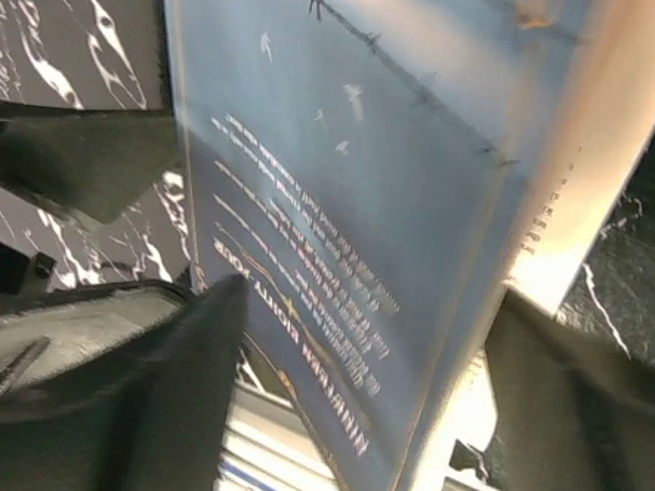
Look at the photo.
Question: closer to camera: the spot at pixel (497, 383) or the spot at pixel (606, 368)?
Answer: The spot at pixel (606, 368).

